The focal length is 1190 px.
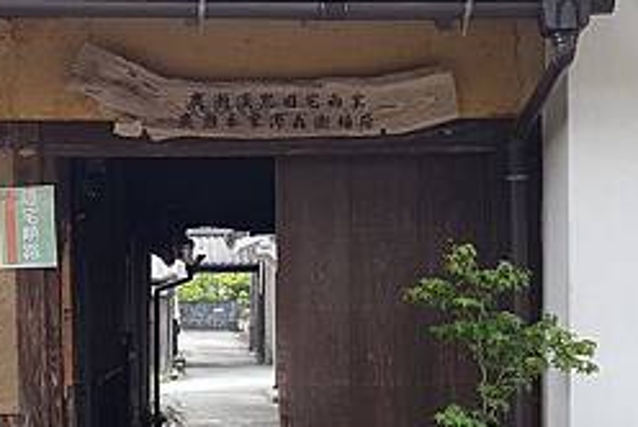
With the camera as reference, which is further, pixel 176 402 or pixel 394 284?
pixel 176 402

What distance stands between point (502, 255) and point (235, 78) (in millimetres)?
1772

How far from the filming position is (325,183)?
22.0ft

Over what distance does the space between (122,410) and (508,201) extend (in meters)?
5.90

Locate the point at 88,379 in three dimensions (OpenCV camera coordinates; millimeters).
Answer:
(-1754, 1267, 8957)

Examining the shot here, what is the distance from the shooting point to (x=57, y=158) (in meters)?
6.44

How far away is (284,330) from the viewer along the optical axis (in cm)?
672

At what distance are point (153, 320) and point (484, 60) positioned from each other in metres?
9.95

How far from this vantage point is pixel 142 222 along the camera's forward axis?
12115 mm

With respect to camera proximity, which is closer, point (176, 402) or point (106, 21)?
point (106, 21)

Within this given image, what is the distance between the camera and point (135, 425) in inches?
493

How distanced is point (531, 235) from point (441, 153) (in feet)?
2.16

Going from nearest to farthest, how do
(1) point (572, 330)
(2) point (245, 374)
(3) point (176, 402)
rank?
1. (1) point (572, 330)
2. (3) point (176, 402)
3. (2) point (245, 374)

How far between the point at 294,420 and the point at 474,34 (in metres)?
2.31

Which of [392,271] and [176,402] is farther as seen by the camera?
[176,402]

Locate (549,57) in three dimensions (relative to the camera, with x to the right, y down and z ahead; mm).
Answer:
(1119, -761, 6017)

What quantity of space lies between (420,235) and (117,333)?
5200 millimetres

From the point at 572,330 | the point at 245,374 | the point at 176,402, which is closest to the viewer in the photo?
the point at 572,330

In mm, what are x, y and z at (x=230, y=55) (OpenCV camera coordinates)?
(-477, -846, 6390)

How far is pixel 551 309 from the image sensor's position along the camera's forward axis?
6.38m

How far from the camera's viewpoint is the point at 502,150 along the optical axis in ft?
21.8

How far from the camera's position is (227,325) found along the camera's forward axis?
45.9 meters

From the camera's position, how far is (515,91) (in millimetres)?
6504
